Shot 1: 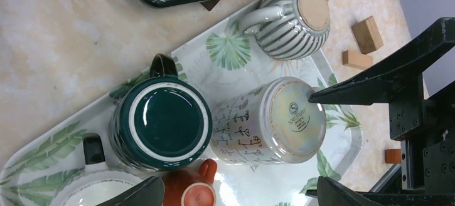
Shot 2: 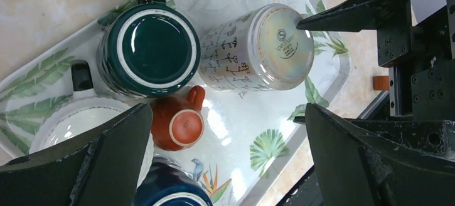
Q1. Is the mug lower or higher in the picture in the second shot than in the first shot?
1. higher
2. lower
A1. 1.

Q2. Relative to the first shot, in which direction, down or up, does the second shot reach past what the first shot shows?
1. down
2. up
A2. 1.

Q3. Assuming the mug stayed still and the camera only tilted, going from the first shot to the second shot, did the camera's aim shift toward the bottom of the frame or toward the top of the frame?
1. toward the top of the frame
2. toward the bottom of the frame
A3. 2.

